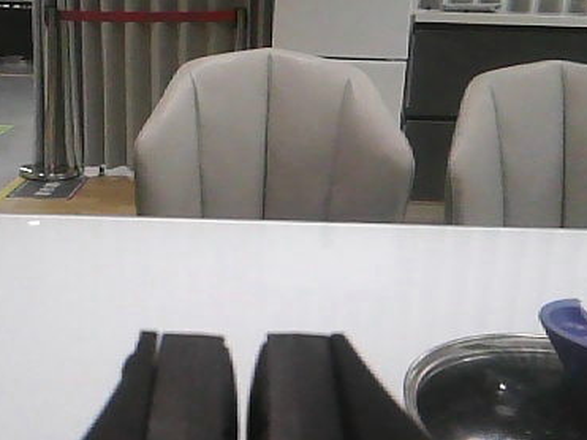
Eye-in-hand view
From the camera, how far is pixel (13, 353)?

~583 millimetres

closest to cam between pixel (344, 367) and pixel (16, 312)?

pixel (344, 367)

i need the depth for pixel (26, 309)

~663 millimetres

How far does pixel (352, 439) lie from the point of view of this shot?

~89 millimetres

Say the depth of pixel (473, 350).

~438 millimetres

